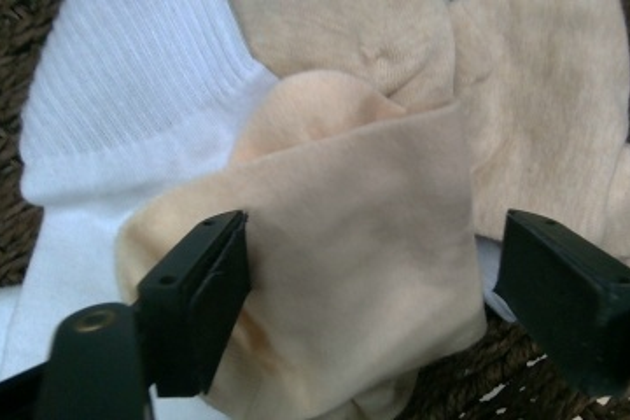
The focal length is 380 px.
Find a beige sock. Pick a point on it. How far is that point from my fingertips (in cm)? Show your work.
Where the fingertips would meet: at (372, 231), depth ≈ 11.2 cm
Beige sock: at (364, 301), depth ≈ 11.0 cm
Ahead = object depth - fingertip depth = 11.0 - 11.2 = -0.2 cm
Right of the fingertips ≈ -0.2 cm
Down from the fingertips ≈ 2.0 cm
Straight-line distance = √(ahead² + right² + down²) = √((-0.2)² + (-0.2)² + 2.0²) = 2.0 cm
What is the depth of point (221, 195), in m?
0.10
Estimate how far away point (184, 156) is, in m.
0.11
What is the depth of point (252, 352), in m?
0.11
